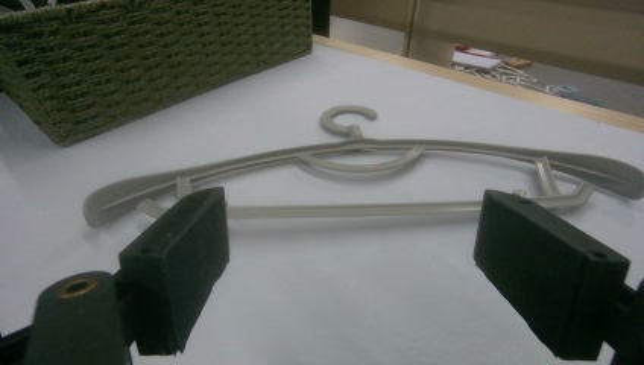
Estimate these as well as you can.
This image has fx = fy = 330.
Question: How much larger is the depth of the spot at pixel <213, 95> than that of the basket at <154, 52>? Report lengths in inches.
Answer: Estimated 2.5 inches.

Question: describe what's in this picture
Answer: A grey plastic clothes hanger lies on a white surface between two dark gripper fingers, with a green woven basket behind it on the left.

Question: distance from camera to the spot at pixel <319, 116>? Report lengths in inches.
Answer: That's 14.8 inches.

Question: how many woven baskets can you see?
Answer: There is one woven basket.

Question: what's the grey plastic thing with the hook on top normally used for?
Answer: It's used for hanging up clothes.

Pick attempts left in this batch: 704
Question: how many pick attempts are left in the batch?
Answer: There are 704 pick attempts left.

